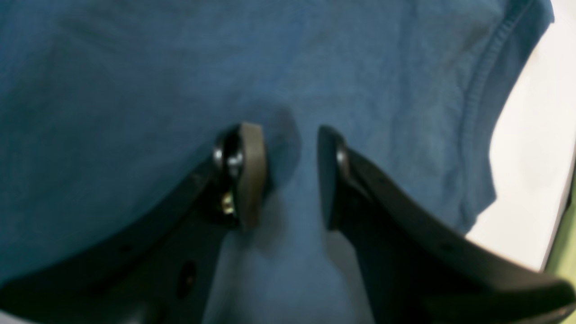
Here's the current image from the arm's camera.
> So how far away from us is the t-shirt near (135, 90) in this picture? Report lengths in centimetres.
Approx. 10.3 cm.
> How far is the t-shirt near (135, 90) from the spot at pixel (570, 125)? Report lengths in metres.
Approx. 0.312 m.
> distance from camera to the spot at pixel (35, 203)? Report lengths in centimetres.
Approx. 9.3 cm.
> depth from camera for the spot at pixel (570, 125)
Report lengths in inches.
Approx. 7.8 in.
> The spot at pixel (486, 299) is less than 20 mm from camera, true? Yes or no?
No.
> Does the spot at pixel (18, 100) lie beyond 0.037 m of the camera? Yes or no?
Yes.
